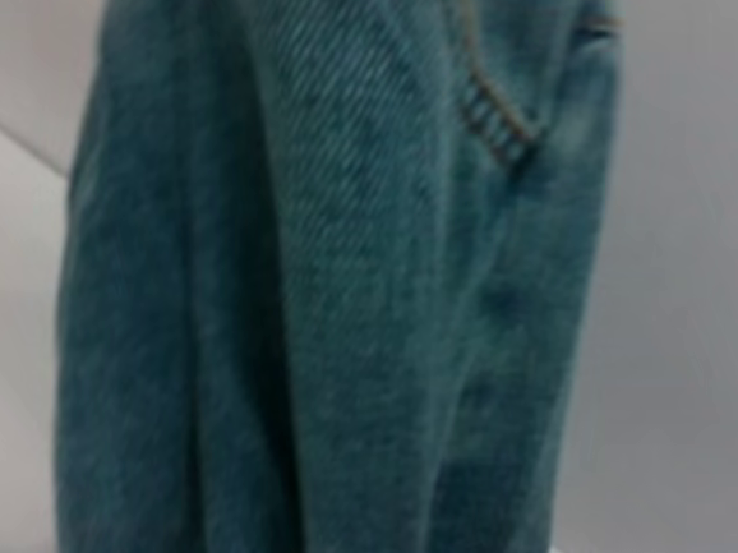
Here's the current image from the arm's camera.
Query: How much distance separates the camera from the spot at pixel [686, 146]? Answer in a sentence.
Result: The camera is separated from the spot at pixel [686, 146] by 28.1 centimeters.
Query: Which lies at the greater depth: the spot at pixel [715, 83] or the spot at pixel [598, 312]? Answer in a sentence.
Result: Of the spot at pixel [715, 83] and the spot at pixel [598, 312], the more distant from the viewpoint is the spot at pixel [598, 312].
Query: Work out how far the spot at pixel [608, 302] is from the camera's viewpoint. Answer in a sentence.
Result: From the lens, the spot at pixel [608, 302] is about 32.4 centimeters away.
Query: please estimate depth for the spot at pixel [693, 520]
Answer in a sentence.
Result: The camera is separated from the spot at pixel [693, 520] by 33.1 centimeters.
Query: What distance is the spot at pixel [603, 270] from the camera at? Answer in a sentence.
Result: The spot at pixel [603, 270] lies at roughly 32.1 centimeters from the camera.
